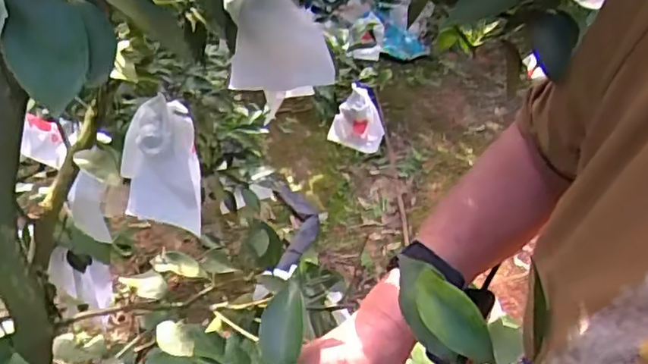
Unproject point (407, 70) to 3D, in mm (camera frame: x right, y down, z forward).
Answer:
(322, -430, 2270)

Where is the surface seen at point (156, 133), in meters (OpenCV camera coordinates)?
(-0.198, -0.057, 0.700)

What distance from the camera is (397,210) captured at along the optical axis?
179.0 cm

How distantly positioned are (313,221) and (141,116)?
1022 mm

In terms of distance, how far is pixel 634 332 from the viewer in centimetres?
26.9

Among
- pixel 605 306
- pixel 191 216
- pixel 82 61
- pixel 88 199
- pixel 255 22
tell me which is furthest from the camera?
pixel 88 199

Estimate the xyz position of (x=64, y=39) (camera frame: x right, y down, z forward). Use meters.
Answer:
(-0.156, -0.085, 0.354)

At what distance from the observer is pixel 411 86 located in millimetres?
2219

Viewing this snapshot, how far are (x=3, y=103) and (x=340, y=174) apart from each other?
150.0 centimetres

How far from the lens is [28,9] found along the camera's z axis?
1.133 feet

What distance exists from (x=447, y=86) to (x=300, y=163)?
0.695 meters

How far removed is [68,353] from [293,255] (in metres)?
0.868

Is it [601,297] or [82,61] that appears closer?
[601,297]

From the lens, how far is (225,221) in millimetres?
1736

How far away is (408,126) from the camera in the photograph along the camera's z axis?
6.662 ft

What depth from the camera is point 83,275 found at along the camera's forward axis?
92.5cm

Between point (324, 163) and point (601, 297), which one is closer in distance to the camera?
point (601, 297)

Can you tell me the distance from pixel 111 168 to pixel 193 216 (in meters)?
0.181

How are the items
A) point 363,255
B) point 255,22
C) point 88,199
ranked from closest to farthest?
point 255,22
point 88,199
point 363,255

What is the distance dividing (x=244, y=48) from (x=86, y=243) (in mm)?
434

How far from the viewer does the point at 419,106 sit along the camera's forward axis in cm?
210.2

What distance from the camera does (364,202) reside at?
5.952 ft

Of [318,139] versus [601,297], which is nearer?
[601,297]
